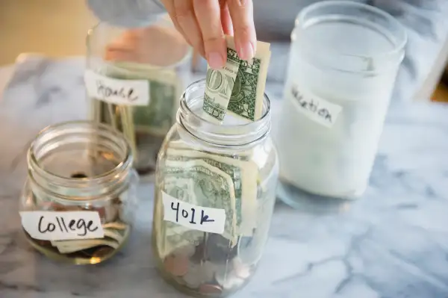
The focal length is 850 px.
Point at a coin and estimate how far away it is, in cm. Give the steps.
Position in the image: (229, 281)
Opposite edges: (215, 278), (243, 283)
Span in pixels = sqrt((243 - 215)**2 + (283 - 278)**2) = 28 px
Physical span ~ 2.3 cm
Distance from the camera = focal length * physical span / span in pixels = 850 * 2.3 / 28 = 69.8 cm
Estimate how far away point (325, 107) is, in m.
0.703
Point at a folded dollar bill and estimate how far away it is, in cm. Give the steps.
Position in the image: (237, 85)
Opposite edges: (213, 122), (263, 42)
Span in pixels = sqrt((263 - 213)**2 + (122 - 42)**2) = 94 px
Physical span ~ 6.9 cm
Distance from the camera = focal length * physical span / span in pixels = 850 * 6.9 / 94 = 62.4 cm
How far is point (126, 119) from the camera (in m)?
0.761
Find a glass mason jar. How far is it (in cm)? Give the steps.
Position in the image: (137, 83)
Opposite edges: (134, 29), (144, 174)
Span in pixels = sqrt((144 - 134)**2 + (174 - 29)**2) = 145 px
Physical span ~ 13.1 cm
Distance from the camera = focal length * physical span / span in pixels = 850 * 13.1 / 145 = 76.8 cm
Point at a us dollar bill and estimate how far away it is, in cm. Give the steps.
Position in the image: (239, 181)
Opposite edges: (173, 148), (255, 219)
Span in pixels = sqrt((255 - 173)**2 + (219 - 148)**2) = 108 px
Physical span ~ 8.2 cm
Distance from the camera = focal length * physical span / span in pixels = 850 * 8.2 / 108 = 64.5 cm
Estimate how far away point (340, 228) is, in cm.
75.2
